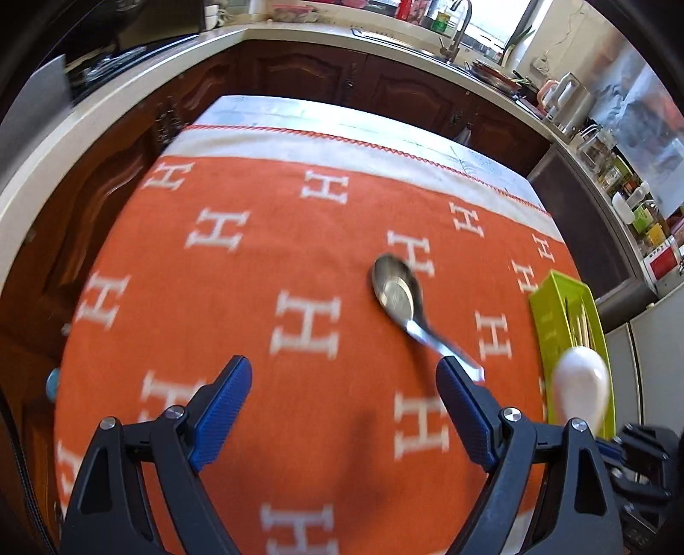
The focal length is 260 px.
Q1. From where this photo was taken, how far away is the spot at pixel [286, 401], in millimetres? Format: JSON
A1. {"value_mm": 154}

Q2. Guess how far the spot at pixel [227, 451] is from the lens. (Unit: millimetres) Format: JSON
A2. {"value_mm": 129}

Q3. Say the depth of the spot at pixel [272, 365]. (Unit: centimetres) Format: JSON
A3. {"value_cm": 16.3}

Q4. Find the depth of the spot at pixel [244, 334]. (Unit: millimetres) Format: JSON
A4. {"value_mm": 168}

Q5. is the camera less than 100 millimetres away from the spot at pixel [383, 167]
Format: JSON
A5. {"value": false}

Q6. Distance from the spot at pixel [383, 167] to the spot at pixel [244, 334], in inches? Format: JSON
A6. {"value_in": 9.8}

